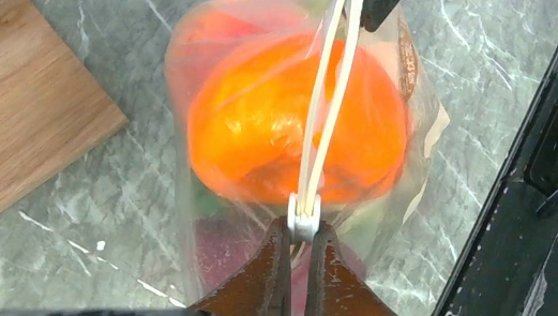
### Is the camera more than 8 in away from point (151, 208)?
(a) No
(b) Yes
b

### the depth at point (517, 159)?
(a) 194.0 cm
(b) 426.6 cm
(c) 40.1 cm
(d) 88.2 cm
c

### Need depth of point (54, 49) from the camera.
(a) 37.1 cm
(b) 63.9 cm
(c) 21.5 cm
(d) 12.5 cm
a

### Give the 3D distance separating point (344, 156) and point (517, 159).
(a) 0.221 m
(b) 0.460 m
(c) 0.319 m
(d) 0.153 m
c

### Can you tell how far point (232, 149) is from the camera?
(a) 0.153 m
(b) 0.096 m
a

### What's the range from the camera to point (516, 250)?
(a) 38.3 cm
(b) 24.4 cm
a

